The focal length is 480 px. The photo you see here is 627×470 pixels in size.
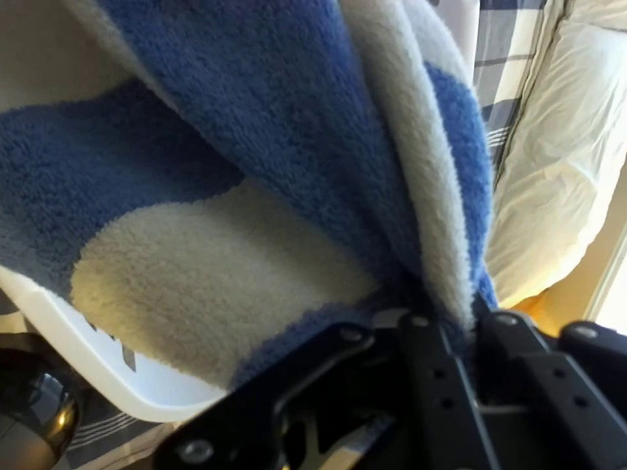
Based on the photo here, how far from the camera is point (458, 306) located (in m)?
0.124

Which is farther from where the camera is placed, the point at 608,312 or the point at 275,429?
the point at 608,312

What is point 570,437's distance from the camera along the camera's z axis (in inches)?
3.00

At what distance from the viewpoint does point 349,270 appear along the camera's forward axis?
135 millimetres

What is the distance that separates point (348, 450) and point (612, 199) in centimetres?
148.8

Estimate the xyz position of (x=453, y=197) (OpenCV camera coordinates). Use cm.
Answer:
(3.6, -1.0, 11.9)

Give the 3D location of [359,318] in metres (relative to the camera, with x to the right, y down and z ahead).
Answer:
(0.013, 0.023, 0.131)

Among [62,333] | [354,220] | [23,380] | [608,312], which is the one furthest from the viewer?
[608,312]

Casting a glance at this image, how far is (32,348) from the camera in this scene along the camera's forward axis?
634mm

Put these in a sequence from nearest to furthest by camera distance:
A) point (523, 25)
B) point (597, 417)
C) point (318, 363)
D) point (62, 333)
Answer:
point (597, 417)
point (318, 363)
point (62, 333)
point (523, 25)

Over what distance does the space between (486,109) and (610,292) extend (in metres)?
0.934

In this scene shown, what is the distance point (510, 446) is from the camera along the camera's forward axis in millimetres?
83

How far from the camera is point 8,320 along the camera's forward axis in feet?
1.961

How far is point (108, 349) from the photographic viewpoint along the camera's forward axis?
425mm

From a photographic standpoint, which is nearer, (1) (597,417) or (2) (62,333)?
(1) (597,417)

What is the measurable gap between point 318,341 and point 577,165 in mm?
1048

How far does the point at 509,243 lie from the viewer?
3.504 ft

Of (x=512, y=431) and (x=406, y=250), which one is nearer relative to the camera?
(x=512, y=431)

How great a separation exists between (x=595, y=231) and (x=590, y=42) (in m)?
0.506

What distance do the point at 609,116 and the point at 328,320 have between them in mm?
1090

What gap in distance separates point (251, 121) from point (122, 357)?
1.254ft

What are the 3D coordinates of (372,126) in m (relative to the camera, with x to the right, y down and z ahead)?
(0.015, -0.027, 0.120)

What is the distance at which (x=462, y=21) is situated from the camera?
0.417m
